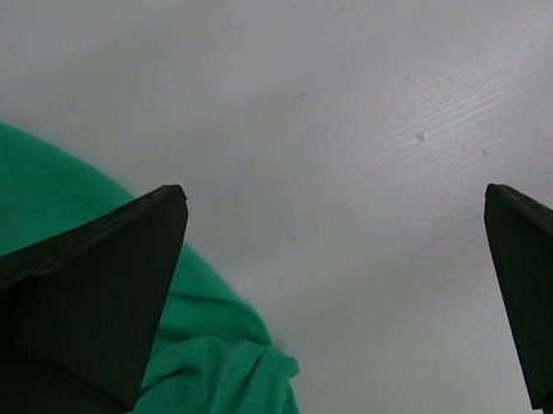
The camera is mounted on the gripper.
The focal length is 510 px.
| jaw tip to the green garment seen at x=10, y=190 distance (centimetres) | 24.8 |
